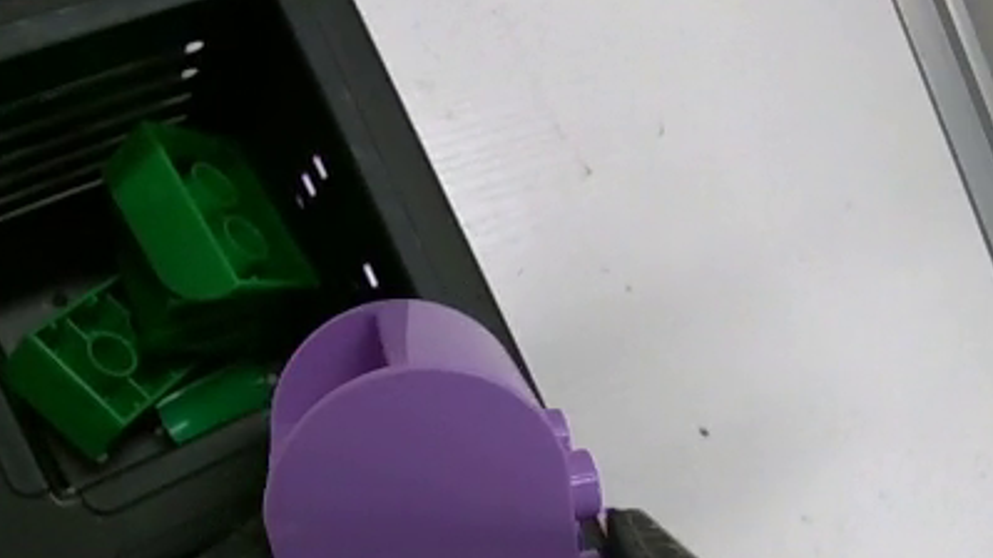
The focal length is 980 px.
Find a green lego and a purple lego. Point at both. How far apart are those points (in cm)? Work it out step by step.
Green lego: pixel (195, 208), depth ≈ 22.1 cm
Purple lego: pixel (426, 494), depth ≈ 12.6 cm
Gap across the image ≈ 8.3 cm
Depth gap = 22.1 - 12.6 = 9.5 cm
Total distance = √(gap across the image² + depth gap²) = √(8.3² + 9.5²) = 12.6 cm
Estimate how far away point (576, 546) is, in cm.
13.0
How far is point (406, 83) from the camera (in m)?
0.336
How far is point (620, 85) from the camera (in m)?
0.367
